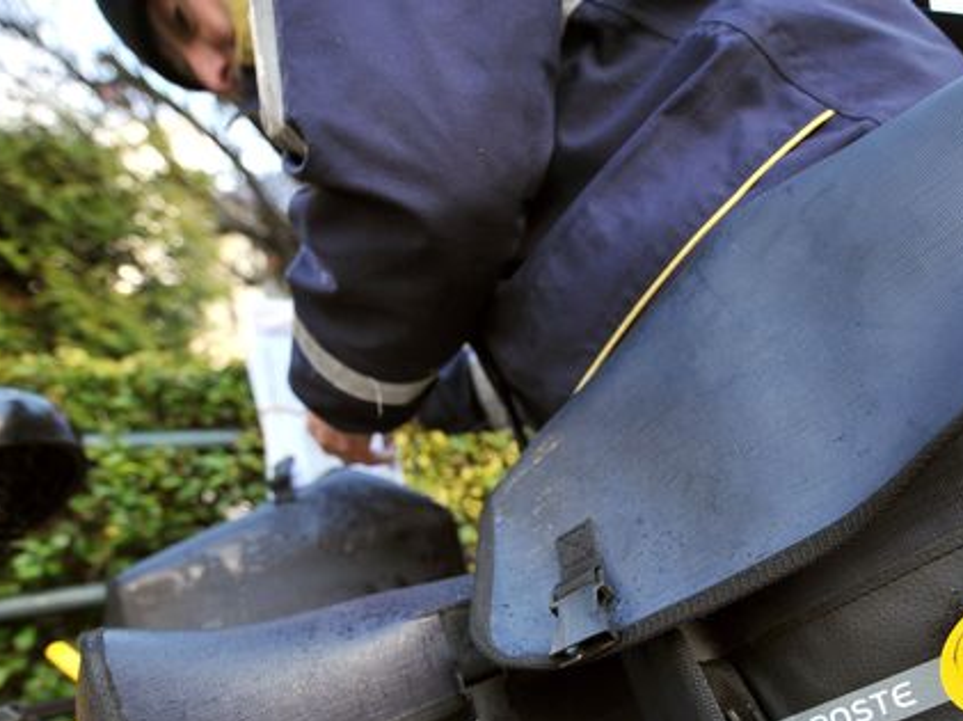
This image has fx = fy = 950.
will need to grip the bag clip located at 582,598, how wide is it
Answer:
about 3.2cm
How far into the scene is the bag clip located at 582,598, counting from the camera?
Answer:
about 50.9cm
Along its longest axis, how long is the bag clip located at 582,598?
Answer:
about 7.3cm
